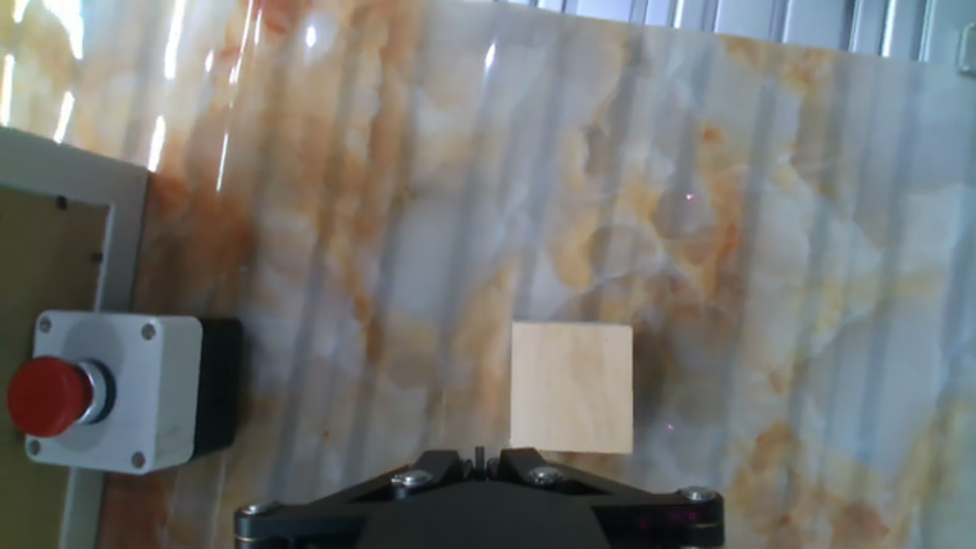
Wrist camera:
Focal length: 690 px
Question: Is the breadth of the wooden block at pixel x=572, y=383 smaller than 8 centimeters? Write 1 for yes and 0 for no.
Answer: 1

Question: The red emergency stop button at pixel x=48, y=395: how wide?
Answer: 3.5 centimeters.

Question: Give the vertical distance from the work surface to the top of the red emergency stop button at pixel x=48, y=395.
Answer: 10.2 centimeters.

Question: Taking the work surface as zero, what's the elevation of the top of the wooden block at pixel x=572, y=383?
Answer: 6.0 centimeters.

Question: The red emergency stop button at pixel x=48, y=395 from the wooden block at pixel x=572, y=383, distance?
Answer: 23.2 centimeters.

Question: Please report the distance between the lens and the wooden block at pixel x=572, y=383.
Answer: 33.2 centimeters.

